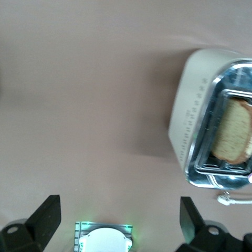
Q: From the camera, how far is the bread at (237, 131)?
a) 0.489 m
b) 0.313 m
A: b
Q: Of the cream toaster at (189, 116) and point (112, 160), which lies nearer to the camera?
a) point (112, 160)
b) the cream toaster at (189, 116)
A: b
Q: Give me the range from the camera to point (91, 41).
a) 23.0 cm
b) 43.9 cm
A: b
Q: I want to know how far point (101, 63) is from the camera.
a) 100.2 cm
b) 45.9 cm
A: b
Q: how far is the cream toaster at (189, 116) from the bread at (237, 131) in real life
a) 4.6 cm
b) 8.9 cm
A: b
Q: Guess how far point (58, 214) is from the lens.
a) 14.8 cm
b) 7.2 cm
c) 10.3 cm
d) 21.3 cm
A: a
